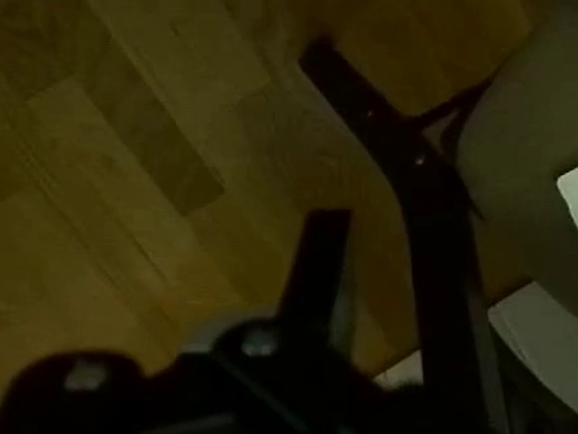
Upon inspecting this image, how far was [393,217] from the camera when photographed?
47.63 inches

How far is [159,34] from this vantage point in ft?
3.537

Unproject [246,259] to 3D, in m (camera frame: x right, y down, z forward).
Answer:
(-0.048, 0.050, 1.217)

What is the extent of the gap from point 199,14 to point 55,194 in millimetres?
264

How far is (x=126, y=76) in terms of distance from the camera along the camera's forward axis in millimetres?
1097

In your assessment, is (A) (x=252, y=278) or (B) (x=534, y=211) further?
(A) (x=252, y=278)

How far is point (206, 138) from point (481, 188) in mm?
507

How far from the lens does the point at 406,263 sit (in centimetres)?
124.3

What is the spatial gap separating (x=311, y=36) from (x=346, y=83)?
0.167 meters

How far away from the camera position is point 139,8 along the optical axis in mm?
1063

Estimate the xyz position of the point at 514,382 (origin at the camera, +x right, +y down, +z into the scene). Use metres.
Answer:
(0.143, 0.105, 0.619)

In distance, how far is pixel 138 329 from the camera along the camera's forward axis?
1.245 m

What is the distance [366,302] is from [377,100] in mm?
444

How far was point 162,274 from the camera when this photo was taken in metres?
1.214

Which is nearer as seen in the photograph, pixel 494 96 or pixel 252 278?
pixel 494 96

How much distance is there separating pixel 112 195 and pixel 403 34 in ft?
1.243

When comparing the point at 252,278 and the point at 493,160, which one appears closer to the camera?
the point at 493,160

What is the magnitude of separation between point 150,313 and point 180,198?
15.8 cm

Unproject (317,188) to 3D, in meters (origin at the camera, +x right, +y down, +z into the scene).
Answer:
(0.035, -0.034, 1.182)

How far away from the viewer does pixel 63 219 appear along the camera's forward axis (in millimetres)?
1168

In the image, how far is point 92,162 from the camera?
1139 millimetres
